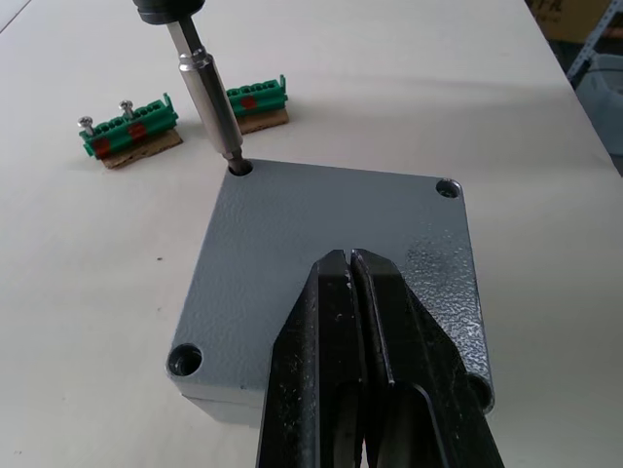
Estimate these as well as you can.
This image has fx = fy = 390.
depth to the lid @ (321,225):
11.1cm
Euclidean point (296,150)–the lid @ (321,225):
11.1cm
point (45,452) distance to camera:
12.8cm
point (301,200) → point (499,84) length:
21.0cm
